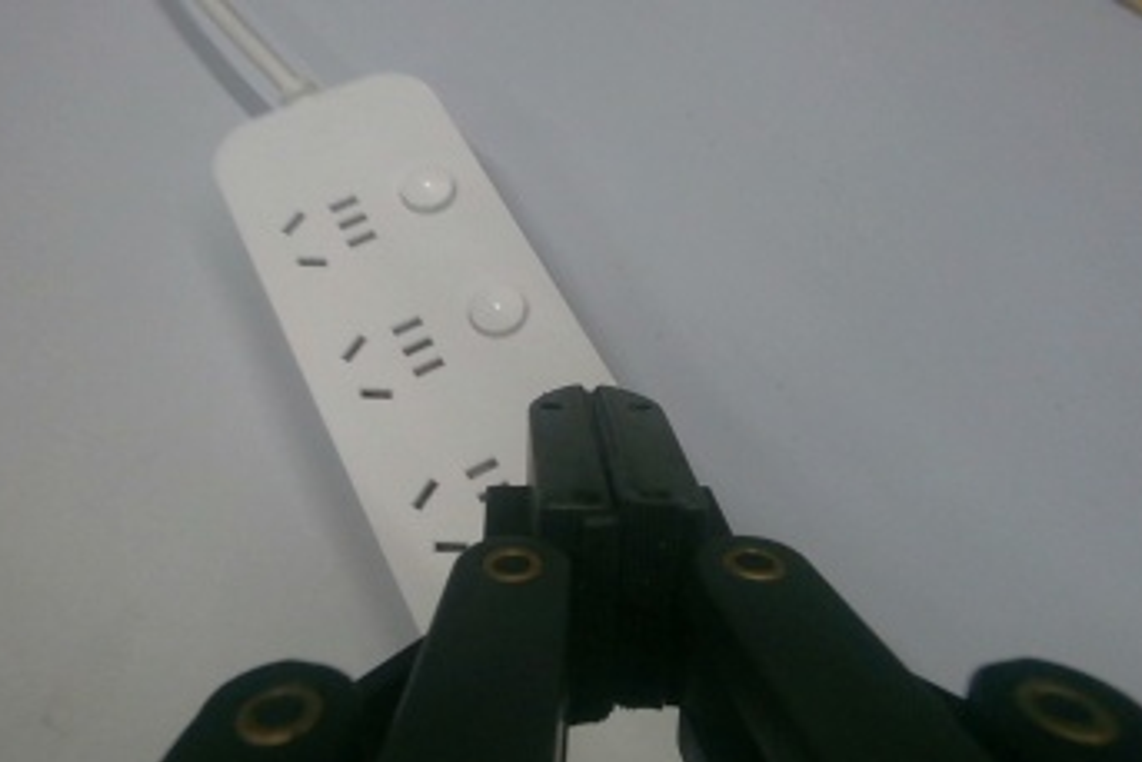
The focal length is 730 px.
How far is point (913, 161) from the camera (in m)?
0.243
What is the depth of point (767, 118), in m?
0.249
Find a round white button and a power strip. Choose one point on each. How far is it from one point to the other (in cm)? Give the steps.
Round white button: at (494, 307), depth ≈ 18.2 cm
Power strip: at (431, 327), depth ≈ 18.1 cm
Difference in the image plane ≈ 1.7 cm
Depth difference = 18.2 − 18.1 = 0.1 cm
Distance = √(difference in the image plane² + depth difference²) = √(1.7² + 0.1²) = 1.7 cm
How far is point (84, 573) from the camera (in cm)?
18.8
